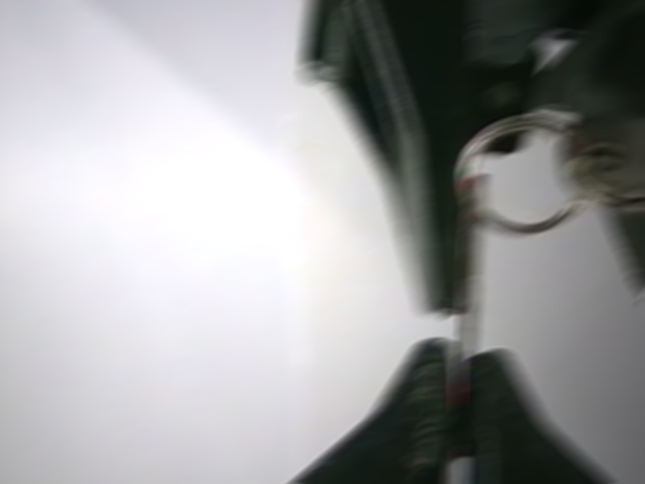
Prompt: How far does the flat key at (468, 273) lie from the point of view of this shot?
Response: Roughly 14.9 centimetres from the viewpoint.

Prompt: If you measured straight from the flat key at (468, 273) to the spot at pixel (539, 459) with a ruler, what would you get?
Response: It comes to 6.0 centimetres.

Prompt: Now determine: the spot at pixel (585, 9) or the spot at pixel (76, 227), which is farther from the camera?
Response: The farther one is the spot at pixel (76, 227).

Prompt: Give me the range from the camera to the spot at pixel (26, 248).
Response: It's 90.8 centimetres away.

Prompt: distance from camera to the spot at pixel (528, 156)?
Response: That's 72.9 centimetres.

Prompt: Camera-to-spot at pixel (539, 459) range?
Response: Approximately 9.1 centimetres.

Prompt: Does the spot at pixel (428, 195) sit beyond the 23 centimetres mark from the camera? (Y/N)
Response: N

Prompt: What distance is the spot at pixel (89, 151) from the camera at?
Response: About 90.9 centimetres.

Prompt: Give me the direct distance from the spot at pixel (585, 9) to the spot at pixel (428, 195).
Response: Estimated: 8.6 centimetres.

